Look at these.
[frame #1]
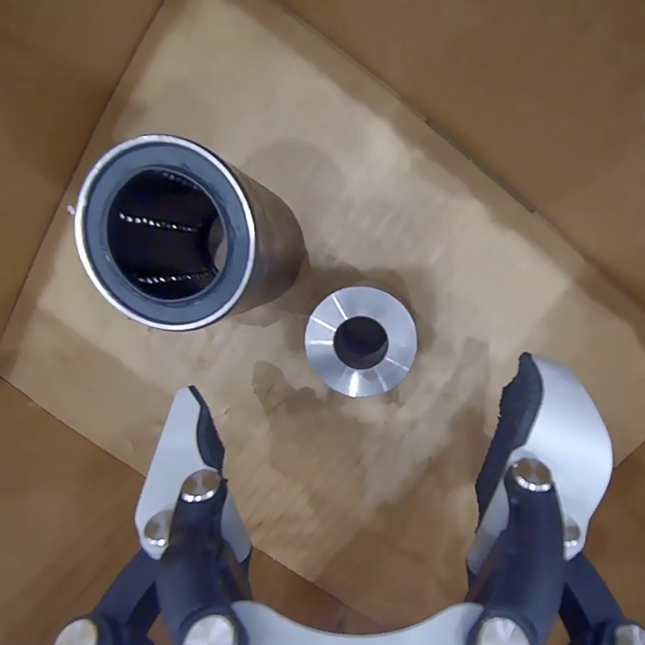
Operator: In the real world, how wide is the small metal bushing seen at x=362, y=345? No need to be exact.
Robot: The small metal bushing seen at x=362, y=345 has a width of 4 cm.
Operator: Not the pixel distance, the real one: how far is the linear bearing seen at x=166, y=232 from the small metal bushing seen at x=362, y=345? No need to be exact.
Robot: The distance of the linear bearing seen at x=166, y=232 from the small metal bushing seen at x=362, y=345 is about 8 cm.
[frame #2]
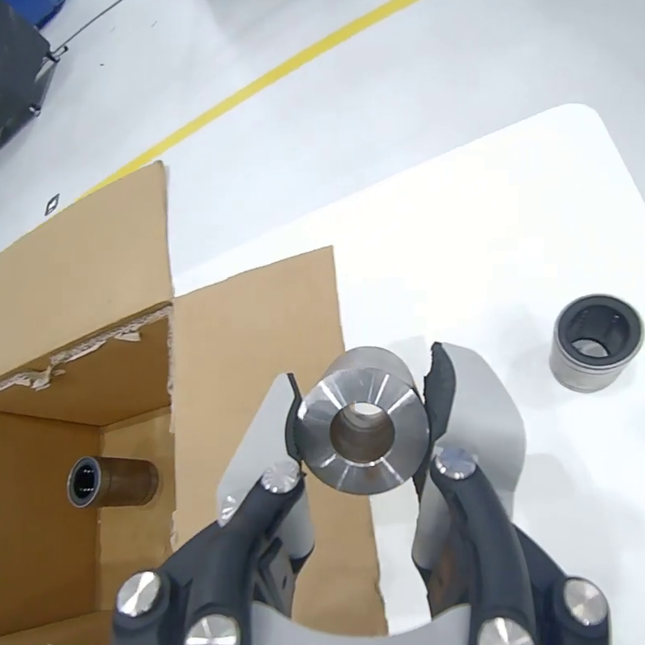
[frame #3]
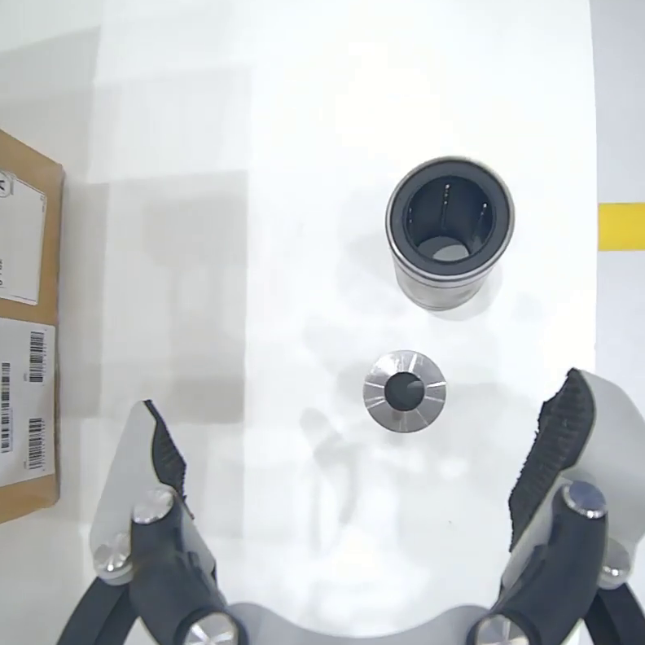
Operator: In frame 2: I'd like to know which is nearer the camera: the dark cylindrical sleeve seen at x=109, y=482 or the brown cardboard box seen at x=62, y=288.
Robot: Comparing the dark cylindrical sleeve seen at x=109, y=482 with the brown cardboard box seen at x=62, y=288, the nearer to the camera is the brown cardboard box.
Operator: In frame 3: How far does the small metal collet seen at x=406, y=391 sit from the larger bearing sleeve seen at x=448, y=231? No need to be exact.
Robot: A straight line from the larger bearing sleeve seen at x=448, y=231 to the small metal collet seen at x=406, y=391 would be 10 cm long.
